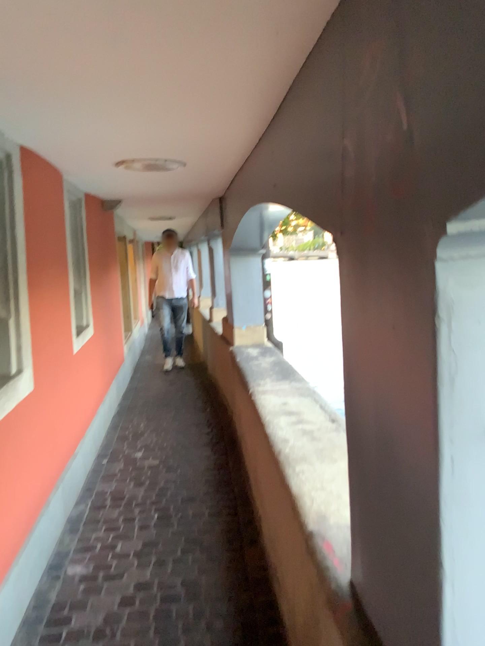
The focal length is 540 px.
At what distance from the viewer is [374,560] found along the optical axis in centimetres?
114

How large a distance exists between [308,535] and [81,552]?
152 centimetres

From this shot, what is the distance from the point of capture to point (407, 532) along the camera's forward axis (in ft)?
3.14

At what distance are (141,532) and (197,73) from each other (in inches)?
89.0

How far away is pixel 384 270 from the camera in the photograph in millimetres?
963

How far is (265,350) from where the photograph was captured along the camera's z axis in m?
4.19

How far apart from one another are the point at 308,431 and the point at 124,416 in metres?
2.73

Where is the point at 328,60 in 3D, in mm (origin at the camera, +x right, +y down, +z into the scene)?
(199, -585, 1226)

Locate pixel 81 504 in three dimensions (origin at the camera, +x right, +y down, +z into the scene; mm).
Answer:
(-942, 1109, 3143)

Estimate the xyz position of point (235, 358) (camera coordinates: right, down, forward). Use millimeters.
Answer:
(-52, 337, 4254)

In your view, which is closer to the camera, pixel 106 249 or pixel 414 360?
pixel 414 360

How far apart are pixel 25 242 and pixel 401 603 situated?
2147 mm

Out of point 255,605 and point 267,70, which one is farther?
point 255,605

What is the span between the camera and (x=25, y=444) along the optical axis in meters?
2.32

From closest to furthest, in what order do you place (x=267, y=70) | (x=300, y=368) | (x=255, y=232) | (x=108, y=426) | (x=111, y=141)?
(x=267, y=70)
(x=111, y=141)
(x=300, y=368)
(x=255, y=232)
(x=108, y=426)

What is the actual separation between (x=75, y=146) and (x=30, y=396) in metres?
1.23

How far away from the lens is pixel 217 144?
260 centimetres

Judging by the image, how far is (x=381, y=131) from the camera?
0.92 metres

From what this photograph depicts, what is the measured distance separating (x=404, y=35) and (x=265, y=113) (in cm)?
129

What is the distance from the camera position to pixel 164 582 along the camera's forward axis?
7.80 feet

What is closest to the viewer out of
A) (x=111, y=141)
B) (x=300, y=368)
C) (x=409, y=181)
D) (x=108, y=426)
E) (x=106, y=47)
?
(x=409, y=181)

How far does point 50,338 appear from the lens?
9.27ft

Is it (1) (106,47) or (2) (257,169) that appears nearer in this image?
(1) (106,47)
